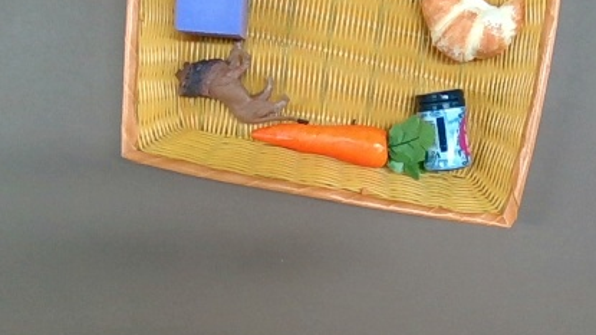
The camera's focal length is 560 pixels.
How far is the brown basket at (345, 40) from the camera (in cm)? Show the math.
Real size ~ 39.3 cm
Endpoints: (127, 2), (547, 76)
Size in pixels = sqrt((547 - 127)**2 + (76 - 2)**2) = 426 px
Depth = focal length * real size / size in pixels = 560 * 39.3 / 426 = 51.7 cm
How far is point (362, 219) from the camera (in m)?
0.61
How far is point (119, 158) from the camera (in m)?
0.59
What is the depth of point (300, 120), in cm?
58.7
